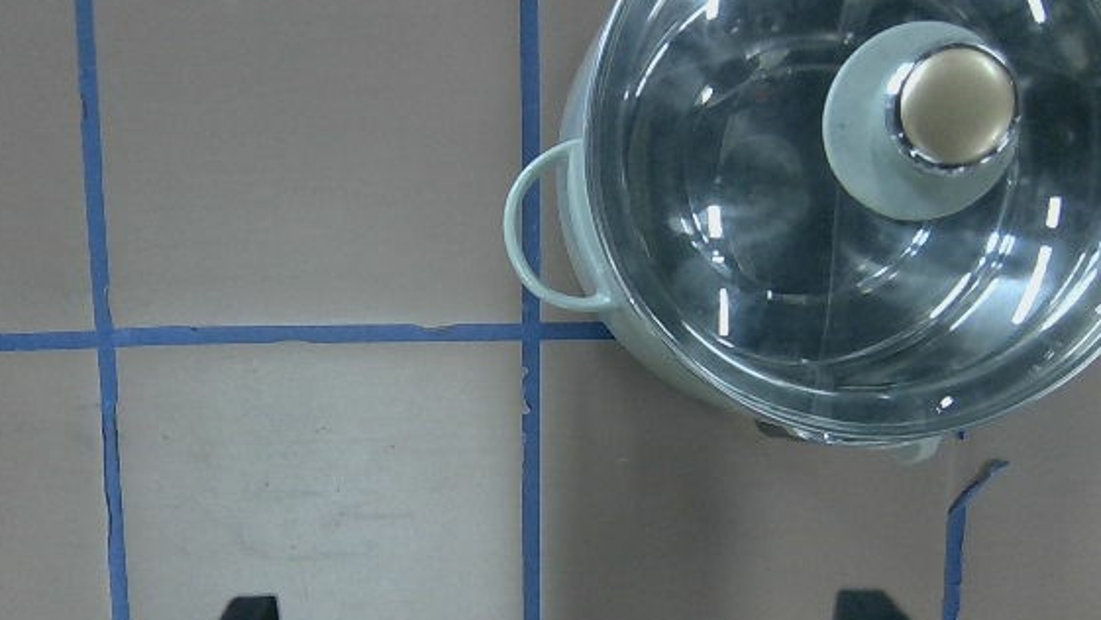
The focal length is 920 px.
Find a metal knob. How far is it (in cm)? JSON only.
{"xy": [958, 95], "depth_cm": 29.9}
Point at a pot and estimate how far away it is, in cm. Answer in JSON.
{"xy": [876, 171], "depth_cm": 32.1}
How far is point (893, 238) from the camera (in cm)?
44.9
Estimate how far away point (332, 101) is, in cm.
49.5
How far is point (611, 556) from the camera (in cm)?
52.2
